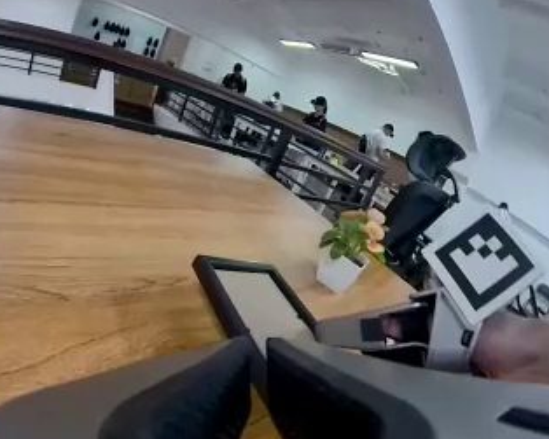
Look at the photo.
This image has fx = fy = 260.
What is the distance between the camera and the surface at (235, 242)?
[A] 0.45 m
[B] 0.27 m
[A]
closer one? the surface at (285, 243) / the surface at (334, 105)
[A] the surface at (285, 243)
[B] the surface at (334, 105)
[A]
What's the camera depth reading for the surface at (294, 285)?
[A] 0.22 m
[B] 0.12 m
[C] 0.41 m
[C]
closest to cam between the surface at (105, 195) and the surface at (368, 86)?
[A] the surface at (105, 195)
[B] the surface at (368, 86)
[A]
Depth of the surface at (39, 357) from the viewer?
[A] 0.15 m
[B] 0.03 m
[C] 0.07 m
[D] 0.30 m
[A]
